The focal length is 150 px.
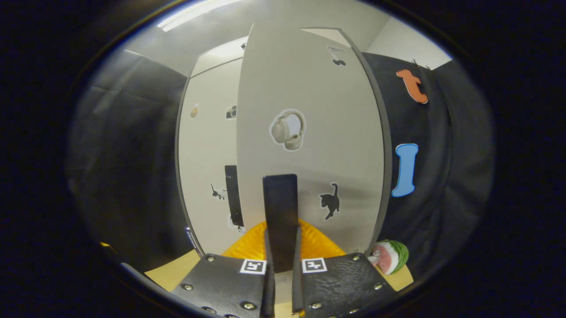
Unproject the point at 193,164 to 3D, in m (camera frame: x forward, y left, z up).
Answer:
(0.318, 0.239, -0.005)

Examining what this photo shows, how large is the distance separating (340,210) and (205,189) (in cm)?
31.5

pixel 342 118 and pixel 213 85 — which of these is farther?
pixel 213 85

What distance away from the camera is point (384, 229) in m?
0.601

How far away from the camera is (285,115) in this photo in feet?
0.676

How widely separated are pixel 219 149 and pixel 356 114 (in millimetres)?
295

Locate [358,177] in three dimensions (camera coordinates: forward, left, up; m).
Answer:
(0.221, -0.130, -0.029)

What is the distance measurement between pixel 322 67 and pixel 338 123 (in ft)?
0.443

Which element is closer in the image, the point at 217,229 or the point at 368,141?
the point at 368,141

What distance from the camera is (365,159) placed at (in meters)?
0.220

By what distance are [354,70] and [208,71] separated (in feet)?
1.332

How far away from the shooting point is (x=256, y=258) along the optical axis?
7.5 centimetres

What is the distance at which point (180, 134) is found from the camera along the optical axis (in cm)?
32.8

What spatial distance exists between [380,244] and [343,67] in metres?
0.909

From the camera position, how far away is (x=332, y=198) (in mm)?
218

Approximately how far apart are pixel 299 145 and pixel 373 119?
15.9cm

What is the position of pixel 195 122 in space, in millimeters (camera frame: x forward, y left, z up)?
(311, 237, 122)

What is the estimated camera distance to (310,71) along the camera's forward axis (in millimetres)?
207

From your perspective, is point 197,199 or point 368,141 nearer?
point 368,141

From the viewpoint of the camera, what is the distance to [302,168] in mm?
210

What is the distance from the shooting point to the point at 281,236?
123 mm
